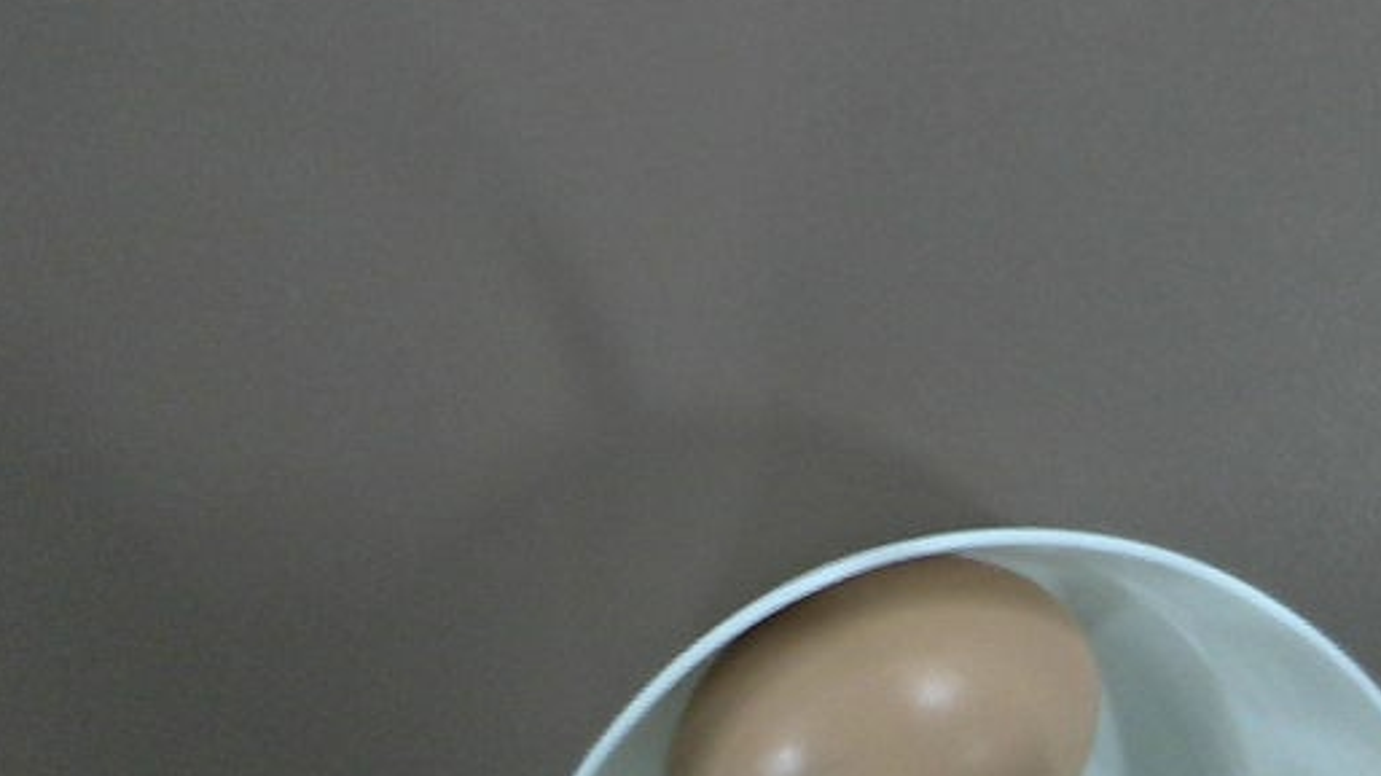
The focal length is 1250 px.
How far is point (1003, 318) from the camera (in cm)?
19.6
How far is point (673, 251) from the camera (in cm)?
19.2
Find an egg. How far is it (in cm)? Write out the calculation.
Location: (904, 715)
Opposite edges: (686, 708), (1097, 708)
Size in the image = 1097 - 686 = 411 px
Physical size ≈ 5.5 cm
Depth = focal length * physical size / size in the image = 1250 * 5.5 / 411 = 16.7 cm
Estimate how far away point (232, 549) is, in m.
0.184
